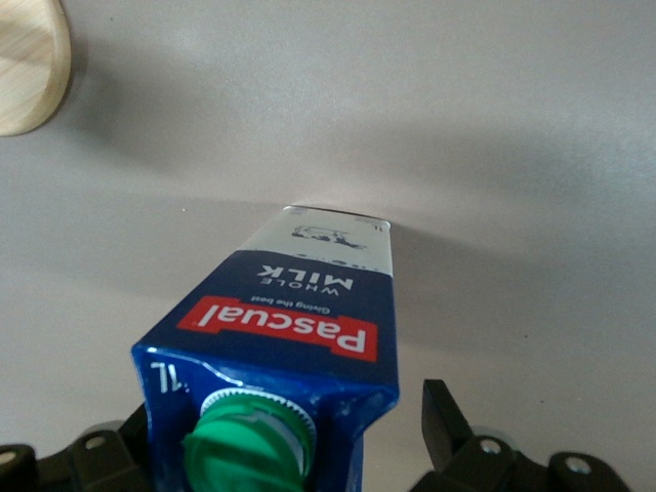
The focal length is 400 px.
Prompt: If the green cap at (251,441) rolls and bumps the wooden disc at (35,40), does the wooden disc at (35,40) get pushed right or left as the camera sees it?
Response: left

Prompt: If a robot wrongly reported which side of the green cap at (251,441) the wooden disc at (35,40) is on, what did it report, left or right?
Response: right

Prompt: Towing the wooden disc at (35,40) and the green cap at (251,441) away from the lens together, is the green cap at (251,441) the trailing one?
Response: yes

